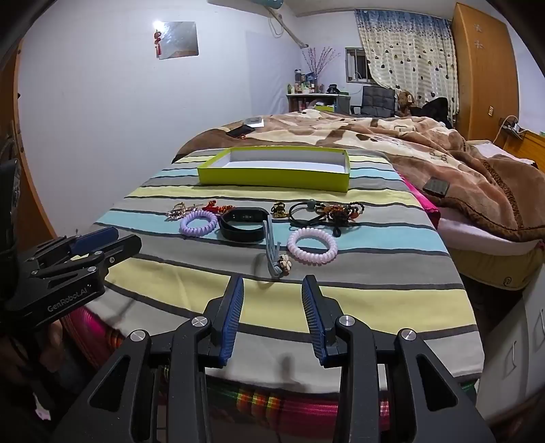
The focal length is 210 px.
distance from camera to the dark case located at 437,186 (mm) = 482
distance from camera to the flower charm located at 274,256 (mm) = 210
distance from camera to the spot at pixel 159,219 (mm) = 297
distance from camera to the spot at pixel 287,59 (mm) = 2109
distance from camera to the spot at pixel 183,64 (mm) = 1241
